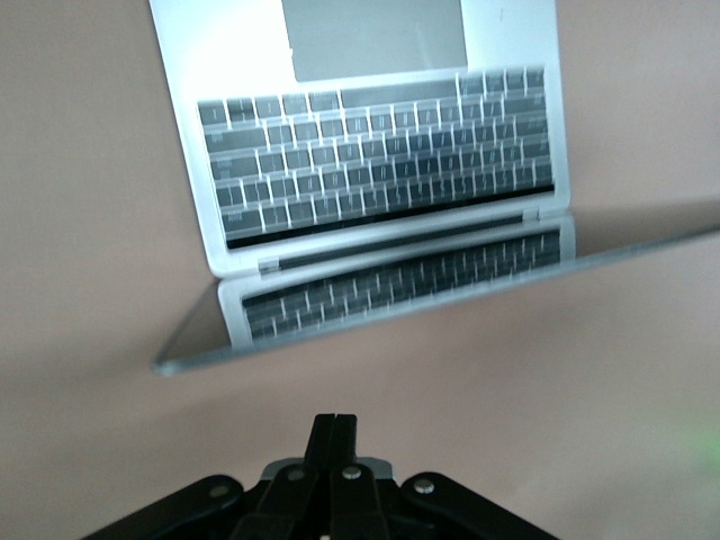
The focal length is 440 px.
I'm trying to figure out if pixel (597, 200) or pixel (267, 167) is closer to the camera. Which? pixel (267, 167)
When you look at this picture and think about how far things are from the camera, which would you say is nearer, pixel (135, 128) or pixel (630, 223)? pixel (135, 128)
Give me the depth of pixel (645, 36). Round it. 0.38 m
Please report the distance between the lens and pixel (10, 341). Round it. 0.29 m
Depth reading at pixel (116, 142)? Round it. 0.29 m
